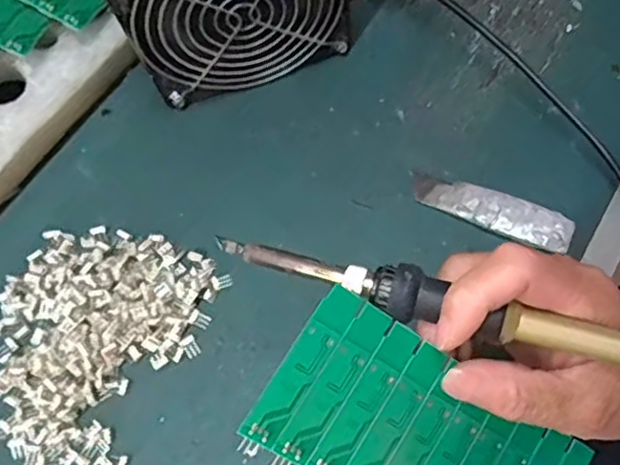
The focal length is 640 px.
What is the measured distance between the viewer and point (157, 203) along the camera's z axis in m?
0.384

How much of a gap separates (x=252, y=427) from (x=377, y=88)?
0.243 m

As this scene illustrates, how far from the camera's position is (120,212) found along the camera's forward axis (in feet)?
1.260

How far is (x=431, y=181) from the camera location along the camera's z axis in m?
0.371

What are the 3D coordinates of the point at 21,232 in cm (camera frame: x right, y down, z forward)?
(-15.5, 0.0, 38.4)

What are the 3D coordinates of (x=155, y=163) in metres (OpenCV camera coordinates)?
(-0.088, -0.040, 0.396)

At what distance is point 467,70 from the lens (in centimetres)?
39.8

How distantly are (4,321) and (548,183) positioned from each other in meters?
0.308

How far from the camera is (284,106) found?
39.9 centimetres

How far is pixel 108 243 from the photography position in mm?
375

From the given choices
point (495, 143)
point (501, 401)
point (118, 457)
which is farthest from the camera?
point (495, 143)

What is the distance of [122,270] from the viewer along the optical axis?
1.193 feet

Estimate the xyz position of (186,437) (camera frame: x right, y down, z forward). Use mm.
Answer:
(-60, 103, 335)

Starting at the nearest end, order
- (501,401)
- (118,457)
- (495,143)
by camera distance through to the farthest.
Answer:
1. (501,401)
2. (118,457)
3. (495,143)

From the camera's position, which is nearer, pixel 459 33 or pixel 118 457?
pixel 118 457

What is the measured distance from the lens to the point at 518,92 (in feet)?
1.267

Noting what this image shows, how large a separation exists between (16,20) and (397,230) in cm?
23.6

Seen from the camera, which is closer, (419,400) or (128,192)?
(419,400)

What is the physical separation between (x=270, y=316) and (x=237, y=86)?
5.66 inches

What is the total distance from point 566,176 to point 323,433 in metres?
0.224

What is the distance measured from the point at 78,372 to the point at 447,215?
0.210 m

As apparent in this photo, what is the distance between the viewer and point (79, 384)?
34.3 cm

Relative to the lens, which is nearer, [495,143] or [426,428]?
[426,428]
